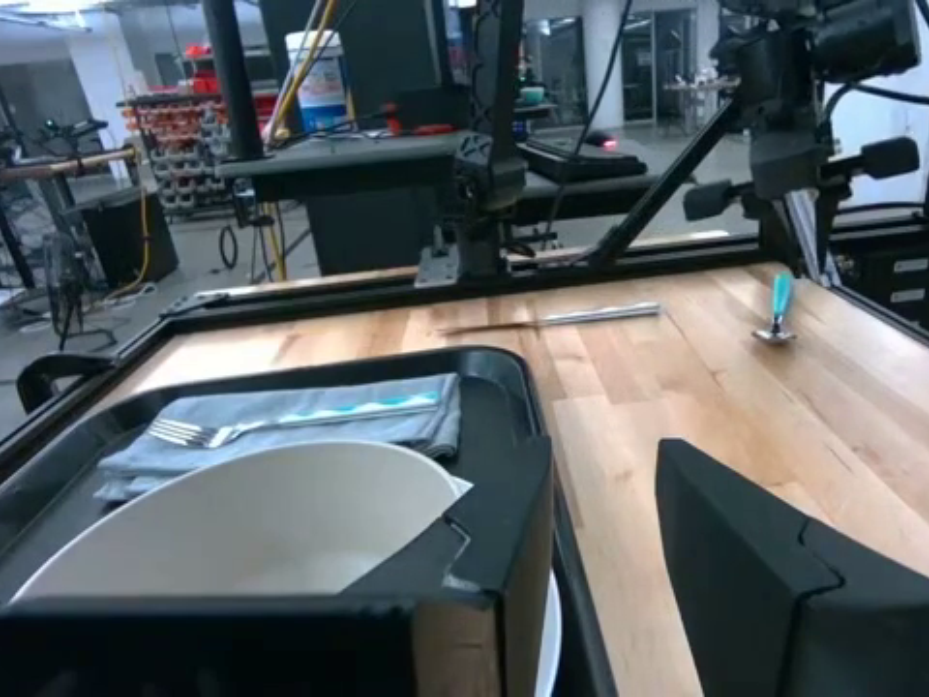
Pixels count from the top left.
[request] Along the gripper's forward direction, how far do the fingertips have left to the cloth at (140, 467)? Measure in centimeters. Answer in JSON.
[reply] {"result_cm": 27.9}
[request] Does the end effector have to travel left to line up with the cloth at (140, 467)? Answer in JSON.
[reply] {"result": true}
